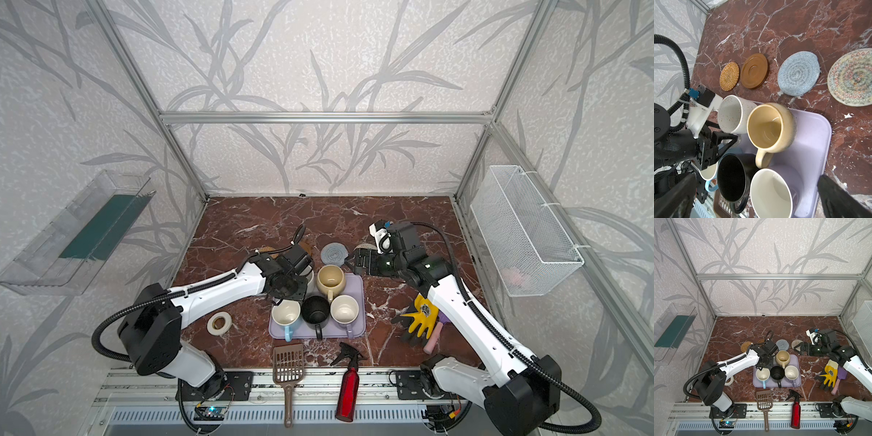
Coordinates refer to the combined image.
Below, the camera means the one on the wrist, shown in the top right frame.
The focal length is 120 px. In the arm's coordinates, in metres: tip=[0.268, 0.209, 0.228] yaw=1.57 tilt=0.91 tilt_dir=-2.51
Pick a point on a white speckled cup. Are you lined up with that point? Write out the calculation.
White speckled cup: pixel (731, 112)
Spot straight below the gripper: (814, 154)
Error right in the image ~ -0.193 m
Error up in the image ~ 0.098 m
Image right, in the arm's axes = (cos(yaw), sin(yaw)) = (cos(1.57), sin(1.57)) = (0.001, 1.000)
Image up, in the arm's axes = (-sin(yaw), cos(yaw)) = (-1.000, 0.001)
Move = error right * image right + error up * image up = -0.193 * (0.001, 1.000) + 0.098 * (-1.000, 0.001) = (-0.098, -0.193) m
New position = tip + move = (0.268, 0.209) + (-0.098, -0.193) = (0.170, 0.016) m
Distance to move = sqrt((-0.098)**2 + (-0.193)**2) = 0.216 m
Lined up (within 0.02 m)? 0.216 >= 0.02, so no
